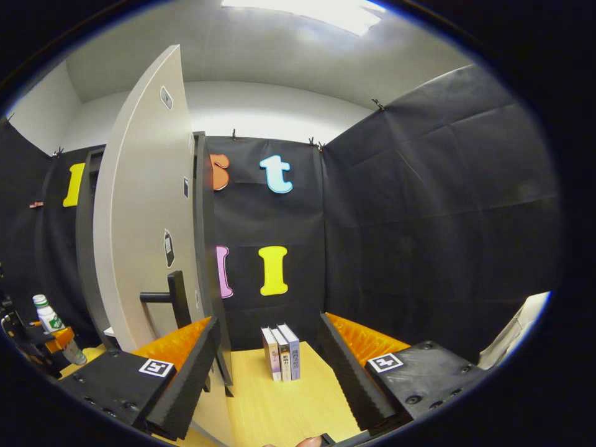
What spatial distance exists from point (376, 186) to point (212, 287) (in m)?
0.880

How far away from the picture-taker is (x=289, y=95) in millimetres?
1533

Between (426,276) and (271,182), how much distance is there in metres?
1.025

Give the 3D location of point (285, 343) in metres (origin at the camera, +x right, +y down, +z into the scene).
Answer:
(-0.025, 0.447, 0.552)

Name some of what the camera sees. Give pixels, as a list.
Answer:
- open cabinet door (147, 235)
- wooden tabletop (277, 403)
- white bottle (54, 322)

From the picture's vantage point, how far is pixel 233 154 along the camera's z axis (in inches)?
44.68

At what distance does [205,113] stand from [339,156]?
1.014 metres

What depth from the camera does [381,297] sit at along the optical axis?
84.7cm

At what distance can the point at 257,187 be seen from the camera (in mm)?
1173

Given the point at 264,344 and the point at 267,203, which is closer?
the point at 264,344

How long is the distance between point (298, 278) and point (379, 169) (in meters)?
0.839

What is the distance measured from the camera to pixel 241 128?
4.021ft

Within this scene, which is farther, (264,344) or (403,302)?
(403,302)

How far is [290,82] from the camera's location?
1.542 m

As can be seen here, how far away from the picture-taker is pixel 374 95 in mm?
1737

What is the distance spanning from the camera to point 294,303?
3.764 ft

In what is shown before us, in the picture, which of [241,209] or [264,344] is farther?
[241,209]

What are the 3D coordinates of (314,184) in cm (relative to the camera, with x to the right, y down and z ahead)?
(12.1, -31.3, 138.0)
